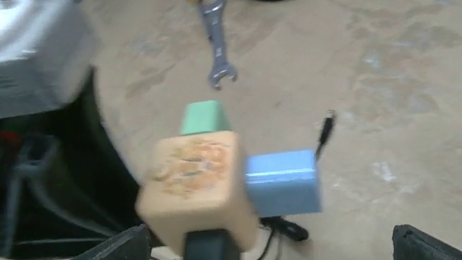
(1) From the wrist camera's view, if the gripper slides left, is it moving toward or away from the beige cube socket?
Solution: Toward
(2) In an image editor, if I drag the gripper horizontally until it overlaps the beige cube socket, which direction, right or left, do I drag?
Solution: Left
